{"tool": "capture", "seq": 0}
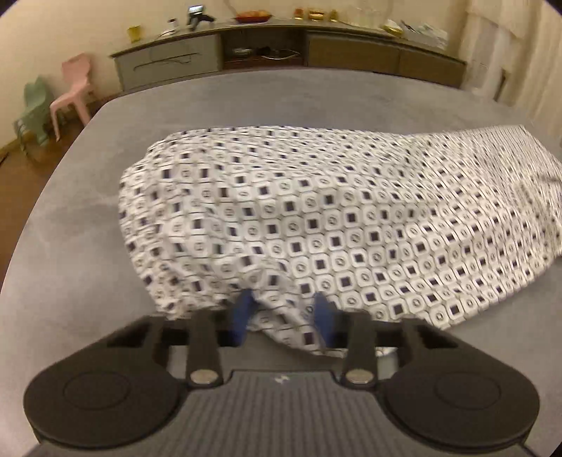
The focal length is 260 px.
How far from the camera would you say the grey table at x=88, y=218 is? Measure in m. about 0.183 metres
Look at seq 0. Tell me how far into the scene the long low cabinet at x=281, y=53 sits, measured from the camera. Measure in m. about 1.257 metres
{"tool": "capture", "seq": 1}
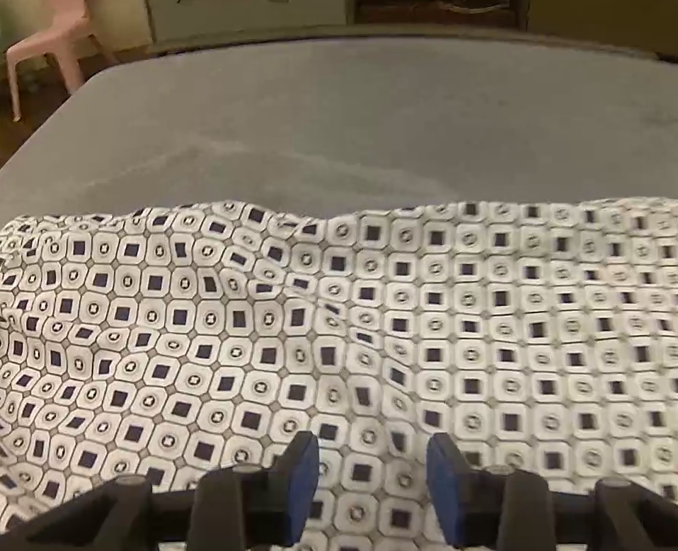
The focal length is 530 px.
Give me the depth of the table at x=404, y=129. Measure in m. about 0.355 metres
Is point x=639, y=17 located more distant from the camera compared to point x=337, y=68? yes
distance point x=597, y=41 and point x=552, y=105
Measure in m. about 1.183 metres
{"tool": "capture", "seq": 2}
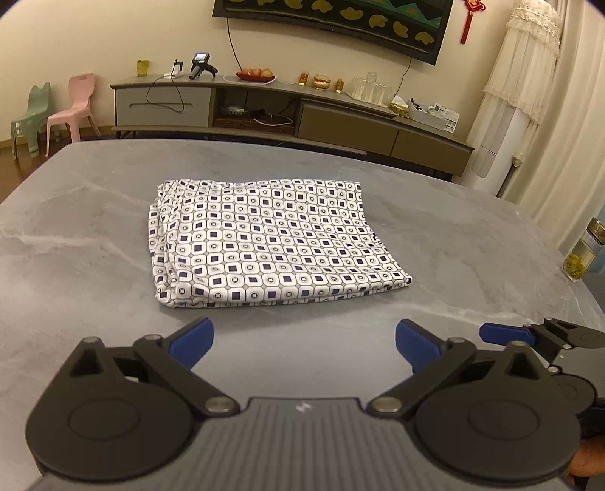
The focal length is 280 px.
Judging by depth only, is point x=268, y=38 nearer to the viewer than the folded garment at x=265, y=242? no
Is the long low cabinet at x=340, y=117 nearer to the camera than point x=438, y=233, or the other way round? point x=438, y=233
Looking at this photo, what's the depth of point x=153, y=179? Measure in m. about 0.375 metres
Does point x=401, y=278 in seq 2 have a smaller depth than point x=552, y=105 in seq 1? yes
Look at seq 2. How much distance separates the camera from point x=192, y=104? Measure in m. about 1.238 metres
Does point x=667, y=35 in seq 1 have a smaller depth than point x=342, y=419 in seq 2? no
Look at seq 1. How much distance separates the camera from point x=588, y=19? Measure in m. about 1.229 metres
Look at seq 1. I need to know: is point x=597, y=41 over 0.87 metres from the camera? yes
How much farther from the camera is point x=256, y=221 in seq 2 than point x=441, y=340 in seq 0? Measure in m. 0.216 metres
